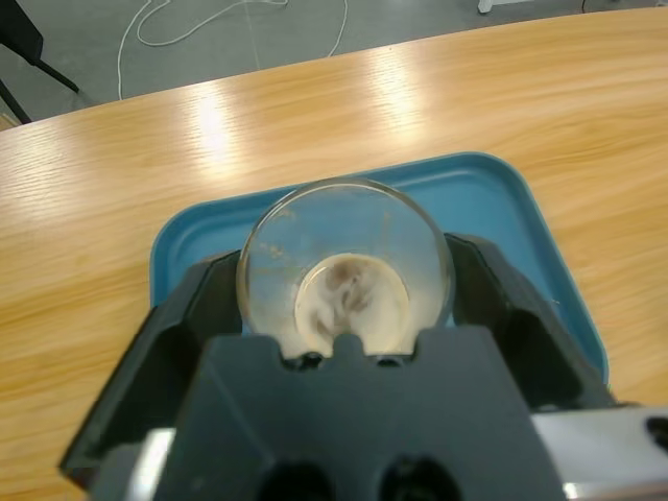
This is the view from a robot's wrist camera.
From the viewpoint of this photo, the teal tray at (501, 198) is 8.1in away.
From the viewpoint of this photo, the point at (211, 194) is 8.5in away.
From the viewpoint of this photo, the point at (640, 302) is 7.3in away.
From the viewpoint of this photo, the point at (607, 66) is 9.7in away.
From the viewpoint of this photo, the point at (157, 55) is 53.6in away.
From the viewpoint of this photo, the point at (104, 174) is 8.7in away.
